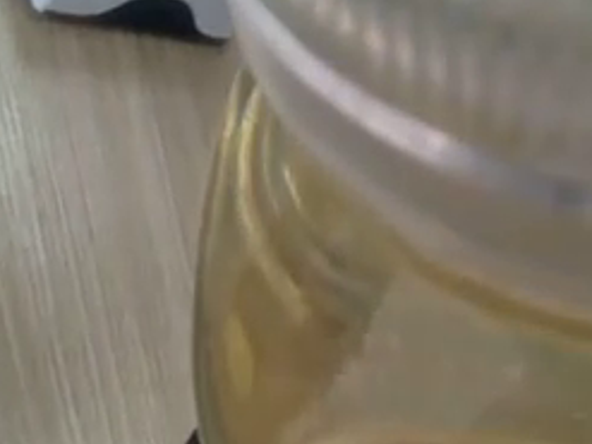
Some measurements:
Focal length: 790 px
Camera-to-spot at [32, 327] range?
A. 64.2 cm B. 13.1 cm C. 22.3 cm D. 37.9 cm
D
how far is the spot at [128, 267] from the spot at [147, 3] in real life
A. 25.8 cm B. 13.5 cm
B
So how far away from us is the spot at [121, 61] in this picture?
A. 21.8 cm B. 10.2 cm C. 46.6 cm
C
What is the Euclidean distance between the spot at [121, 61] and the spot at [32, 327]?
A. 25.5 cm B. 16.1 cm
B
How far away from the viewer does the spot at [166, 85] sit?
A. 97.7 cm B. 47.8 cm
B
